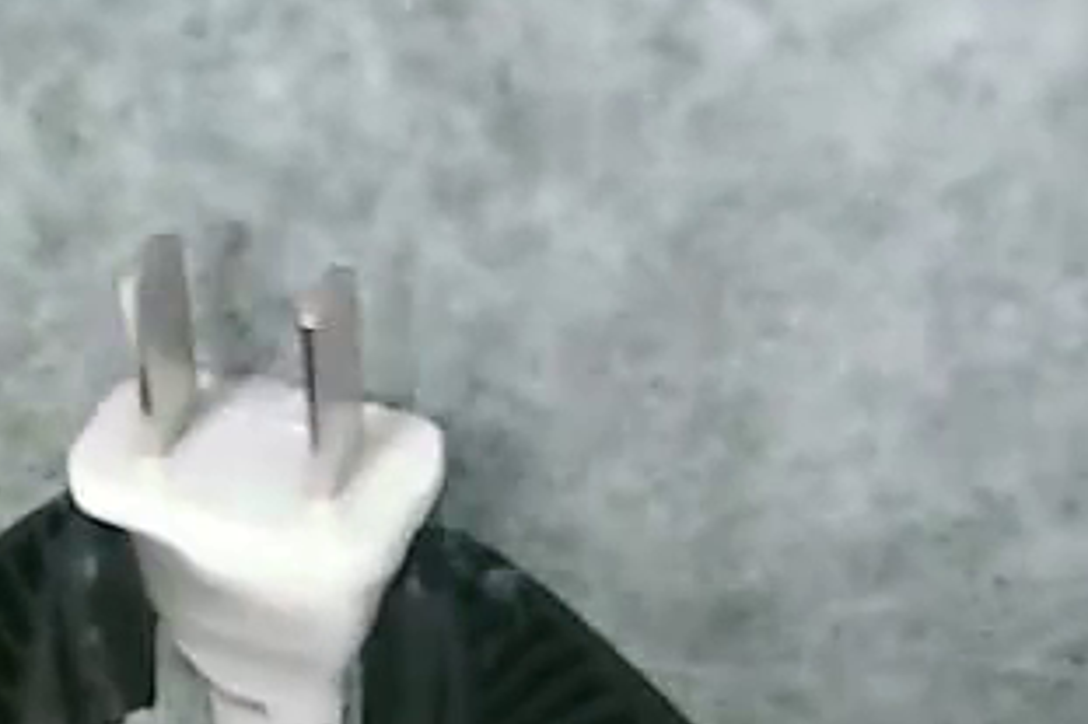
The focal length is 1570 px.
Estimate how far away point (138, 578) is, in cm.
11.1
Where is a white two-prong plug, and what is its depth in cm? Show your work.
Position in the image: (274, 501)
Opposite edges: (72, 475), (393, 573)
Span in the image = √((393 − 72)² + (573 − 475)²) = 336 px
Real span ≈ 2.3 cm
Depth = focal length × real span ÷ span in the image = 1570 × 2.3 ÷ 336 = 10.7 cm
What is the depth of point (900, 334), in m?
0.103
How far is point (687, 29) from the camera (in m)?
0.096
